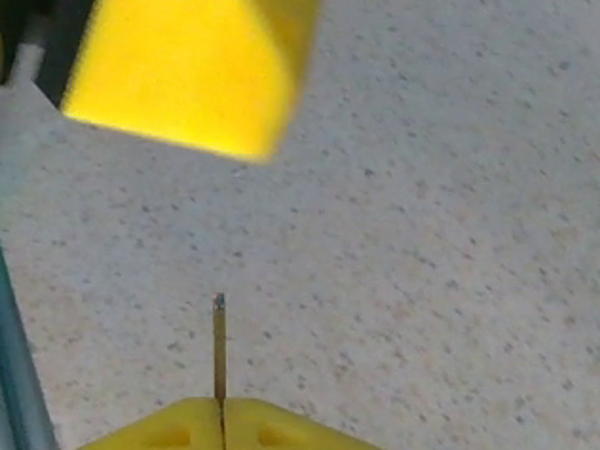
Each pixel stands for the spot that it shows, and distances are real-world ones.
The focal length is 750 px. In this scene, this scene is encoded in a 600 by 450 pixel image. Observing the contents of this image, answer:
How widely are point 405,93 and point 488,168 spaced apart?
2.54 inches

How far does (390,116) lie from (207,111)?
0.270 meters

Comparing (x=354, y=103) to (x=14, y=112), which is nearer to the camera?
(x=354, y=103)

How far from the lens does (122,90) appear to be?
13.5 centimetres

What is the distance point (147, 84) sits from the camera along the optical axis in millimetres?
130

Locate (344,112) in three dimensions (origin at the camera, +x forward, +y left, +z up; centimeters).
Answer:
(39.2, -2.3, 5.9)

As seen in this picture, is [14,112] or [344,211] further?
[14,112]

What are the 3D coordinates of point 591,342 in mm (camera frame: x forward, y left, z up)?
(293, -107, -43)

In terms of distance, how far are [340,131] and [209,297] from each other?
0.355 feet

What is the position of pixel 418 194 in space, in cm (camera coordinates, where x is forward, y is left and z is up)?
(35.0, -5.4, 1.5)

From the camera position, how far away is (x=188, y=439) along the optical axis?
81mm

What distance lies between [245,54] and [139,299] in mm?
274

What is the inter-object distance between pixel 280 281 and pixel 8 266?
169 mm

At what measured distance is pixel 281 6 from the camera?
12.0cm

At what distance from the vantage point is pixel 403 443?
294 millimetres

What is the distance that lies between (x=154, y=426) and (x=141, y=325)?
286 millimetres

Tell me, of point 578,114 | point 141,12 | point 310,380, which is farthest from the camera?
point 578,114

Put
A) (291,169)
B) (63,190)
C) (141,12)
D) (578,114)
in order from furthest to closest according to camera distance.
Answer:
(63,190)
(291,169)
(578,114)
(141,12)

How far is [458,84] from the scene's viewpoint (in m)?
0.378

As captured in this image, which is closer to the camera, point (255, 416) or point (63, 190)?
point (255, 416)

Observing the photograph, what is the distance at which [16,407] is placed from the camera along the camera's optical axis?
14.13 inches

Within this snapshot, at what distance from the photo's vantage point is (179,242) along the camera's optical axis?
38.2 centimetres

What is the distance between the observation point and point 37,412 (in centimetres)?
35.4
